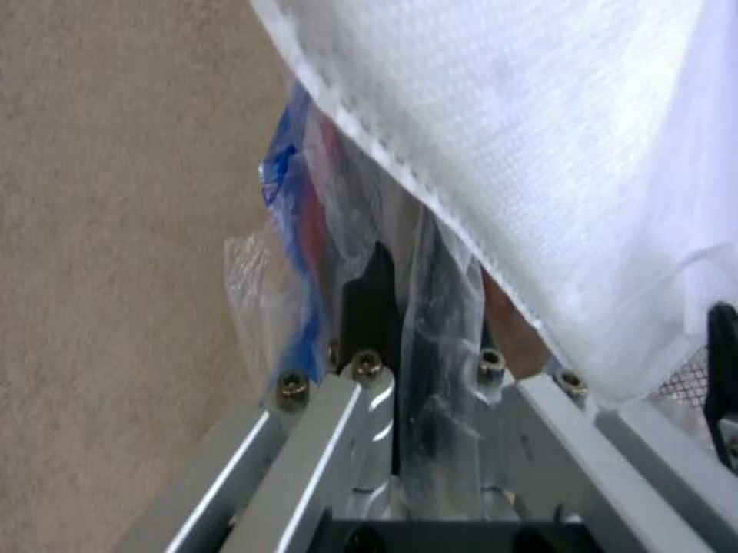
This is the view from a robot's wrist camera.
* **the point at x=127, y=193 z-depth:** 0.382 m
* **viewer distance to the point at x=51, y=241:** 0.359 m
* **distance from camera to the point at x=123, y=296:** 0.380 m
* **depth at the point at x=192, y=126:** 0.403 m
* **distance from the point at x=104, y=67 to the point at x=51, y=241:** 0.140 m
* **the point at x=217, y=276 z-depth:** 0.412 m
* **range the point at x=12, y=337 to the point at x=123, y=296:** 0.094 m
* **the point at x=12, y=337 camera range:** 0.349 m
